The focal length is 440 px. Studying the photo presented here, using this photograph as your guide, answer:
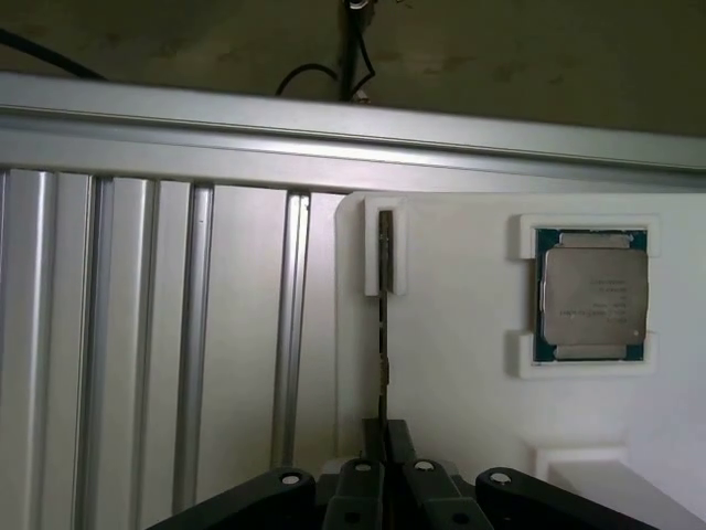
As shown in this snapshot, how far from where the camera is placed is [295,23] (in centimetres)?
102.3

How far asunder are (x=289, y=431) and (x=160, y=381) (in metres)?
0.057

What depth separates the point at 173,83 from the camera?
3.284ft

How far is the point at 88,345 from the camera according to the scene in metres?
0.177

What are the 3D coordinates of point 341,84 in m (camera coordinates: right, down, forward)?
(-0.025, -0.440, 1.027)

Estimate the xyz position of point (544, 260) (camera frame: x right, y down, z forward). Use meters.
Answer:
(0.073, -0.004, 0.165)

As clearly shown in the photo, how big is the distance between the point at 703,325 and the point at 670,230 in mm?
43

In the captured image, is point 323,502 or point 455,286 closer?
point 323,502

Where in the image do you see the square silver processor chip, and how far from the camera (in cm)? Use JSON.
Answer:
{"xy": [594, 297], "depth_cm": 16.6}

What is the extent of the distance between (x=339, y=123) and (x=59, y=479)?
18.5 centimetres

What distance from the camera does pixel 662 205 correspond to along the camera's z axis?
18.1cm

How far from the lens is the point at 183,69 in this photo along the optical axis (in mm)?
1004

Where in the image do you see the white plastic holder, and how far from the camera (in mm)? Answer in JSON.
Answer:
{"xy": [463, 364], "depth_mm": 176}

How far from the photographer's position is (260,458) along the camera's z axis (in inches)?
7.15

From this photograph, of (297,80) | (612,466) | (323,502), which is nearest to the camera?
(323,502)

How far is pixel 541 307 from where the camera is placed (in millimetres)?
165

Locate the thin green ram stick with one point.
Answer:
[383,330]

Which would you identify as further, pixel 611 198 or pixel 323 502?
pixel 611 198

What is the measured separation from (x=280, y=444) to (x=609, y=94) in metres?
1.238

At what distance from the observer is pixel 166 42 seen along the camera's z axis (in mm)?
1001
